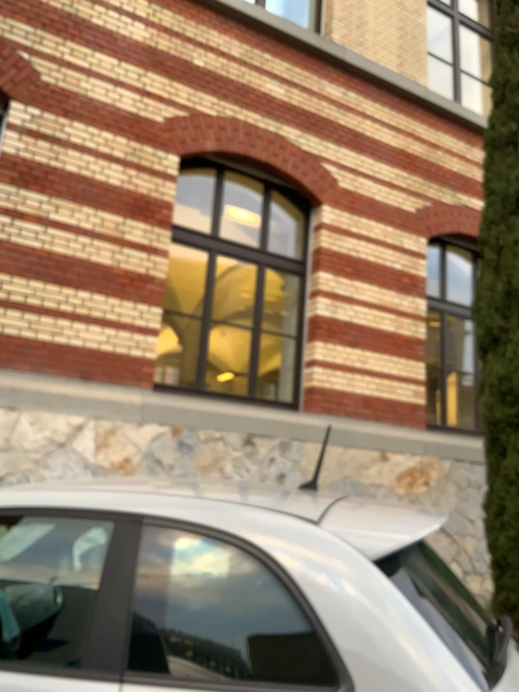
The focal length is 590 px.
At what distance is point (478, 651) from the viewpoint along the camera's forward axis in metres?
1.52

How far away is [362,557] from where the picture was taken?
4.77 feet

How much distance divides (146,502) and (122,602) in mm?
259

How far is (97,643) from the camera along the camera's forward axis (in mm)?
1431

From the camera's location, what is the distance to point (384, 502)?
168cm

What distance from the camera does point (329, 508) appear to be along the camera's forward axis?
161 centimetres

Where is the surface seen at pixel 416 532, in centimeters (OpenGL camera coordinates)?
(41, -51, -153)

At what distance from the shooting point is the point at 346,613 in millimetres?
1351

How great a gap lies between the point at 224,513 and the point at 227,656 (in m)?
0.93

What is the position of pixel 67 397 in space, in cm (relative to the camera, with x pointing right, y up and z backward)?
(-154, -48, -474)

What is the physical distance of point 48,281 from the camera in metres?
4.93

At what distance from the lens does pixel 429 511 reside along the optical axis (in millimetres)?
1653

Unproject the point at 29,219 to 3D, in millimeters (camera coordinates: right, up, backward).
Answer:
(-1945, 1017, -4984)

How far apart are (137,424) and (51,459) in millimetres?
749

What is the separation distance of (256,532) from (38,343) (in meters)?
3.75

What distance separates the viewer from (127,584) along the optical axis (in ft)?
4.88

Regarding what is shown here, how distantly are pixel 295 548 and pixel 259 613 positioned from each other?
0.83 meters
